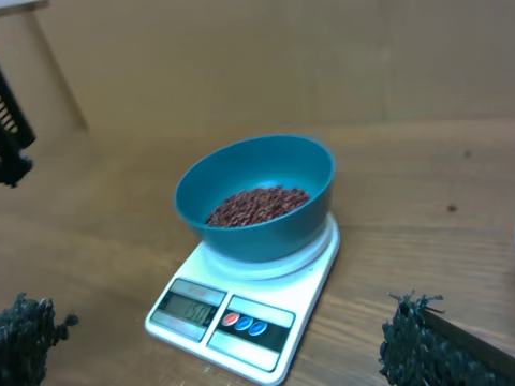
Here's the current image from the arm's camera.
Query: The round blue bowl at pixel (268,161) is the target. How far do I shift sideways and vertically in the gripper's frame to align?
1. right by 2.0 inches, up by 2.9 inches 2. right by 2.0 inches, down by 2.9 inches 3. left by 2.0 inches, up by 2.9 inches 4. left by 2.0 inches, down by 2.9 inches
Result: 2
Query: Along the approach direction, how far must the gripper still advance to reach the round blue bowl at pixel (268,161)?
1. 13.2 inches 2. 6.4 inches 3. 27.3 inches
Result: 1
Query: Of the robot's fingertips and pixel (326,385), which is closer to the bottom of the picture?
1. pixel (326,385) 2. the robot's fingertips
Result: 1
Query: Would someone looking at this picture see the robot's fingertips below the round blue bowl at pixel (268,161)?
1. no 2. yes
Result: 2
